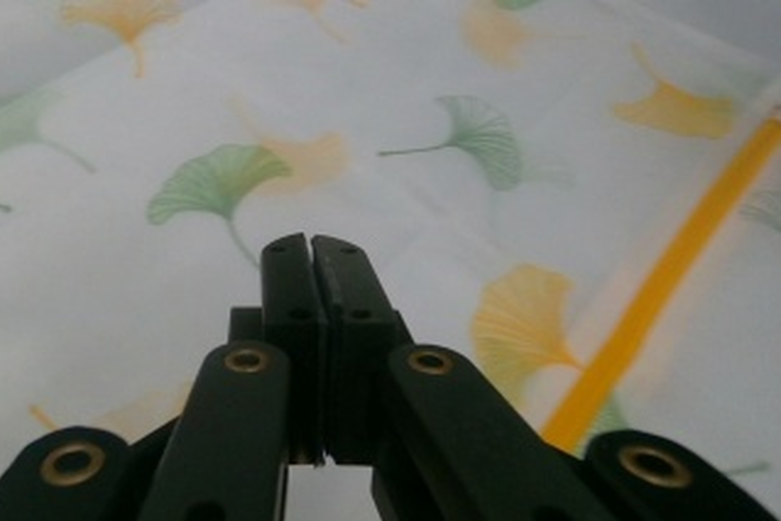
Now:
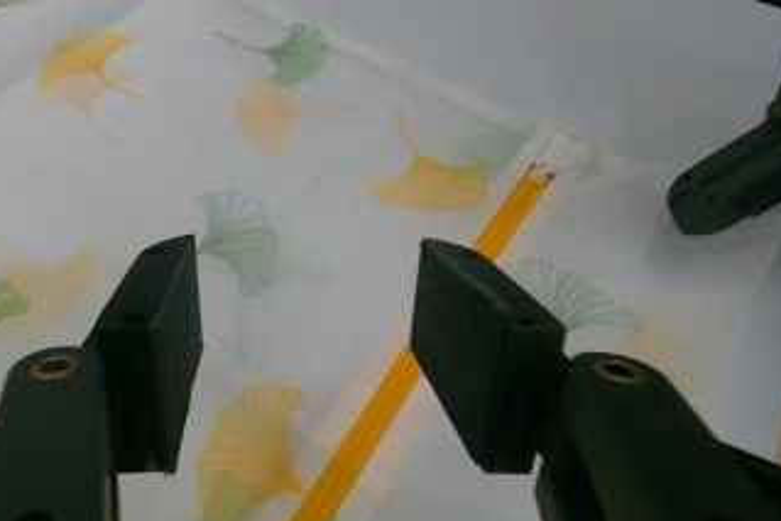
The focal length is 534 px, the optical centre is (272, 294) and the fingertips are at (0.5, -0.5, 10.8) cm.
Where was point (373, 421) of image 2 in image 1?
[640, 314]
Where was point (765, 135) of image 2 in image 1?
out of view
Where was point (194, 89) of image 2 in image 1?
[418, 5]
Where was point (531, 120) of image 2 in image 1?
[771, 65]
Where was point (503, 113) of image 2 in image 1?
[741, 56]
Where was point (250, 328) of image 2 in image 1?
[503, 219]
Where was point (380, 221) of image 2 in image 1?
[626, 139]
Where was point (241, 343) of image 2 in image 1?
[495, 231]
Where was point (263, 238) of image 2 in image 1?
[505, 142]
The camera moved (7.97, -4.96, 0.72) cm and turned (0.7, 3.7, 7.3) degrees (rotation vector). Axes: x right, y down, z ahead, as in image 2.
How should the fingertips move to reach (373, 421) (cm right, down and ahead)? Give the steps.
Same point in image 1: (640, 314)
Lens distortion: small
With the camera's turn undone = (640, 314) rotated by (-0.7, -3.7, -7.3) degrees = (591, 277)
Parallax in x = 591 − 373 = 218 px
Pixels from centre = 591 − 272 = 319 px
Depth = (focal length × move right − pixels from centre × move ahead) / parallax = (534 × 7.97 − 319 × 0.72) / 218 = (4255.98 − 229.68) / 218 = 4026.3 / 218 = 18.5 cm
Right of the camera = (x − centre x) × depth / focal length = (373 − 272) × 18.5 / 534 = 3.5 cm
Down from the camera = (y − centre y) × depth / focal length = (421 − 294) × 18.5 / 534 = 4.4 cm
Offset = (right, down, depth) − fingertips = (3.5, 4.4, 18.5) − (0.5, -0.5, 10.8) = (3.0, 4.9, 7.7) cm
Would the fingertips close on that exact spot? no
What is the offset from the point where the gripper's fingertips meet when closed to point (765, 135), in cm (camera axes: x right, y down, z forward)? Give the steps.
Same point in image 1: out of view, so can't triangulate
Depth by eye ≈ 19.8 cm
Right of the camera ≈ 18.5 cm
Down from the camera ≈ -5.9 cm
Offset = (right, down, depth) − fingertips = (18.5, -5.9, 19.8) − (0.5, -0.5, 10.8) = (18.0, -5.4, 9.0) cm
Would the fingertips close on that exact spot? no
